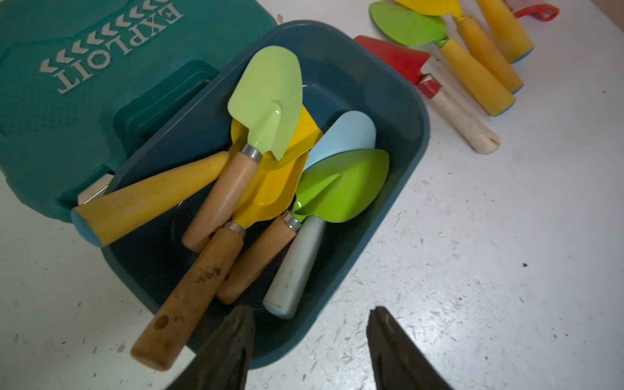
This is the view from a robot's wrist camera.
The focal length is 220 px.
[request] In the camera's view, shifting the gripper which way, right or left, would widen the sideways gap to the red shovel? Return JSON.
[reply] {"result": "left"}
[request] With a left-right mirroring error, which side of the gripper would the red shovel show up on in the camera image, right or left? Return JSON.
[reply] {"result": "left"}
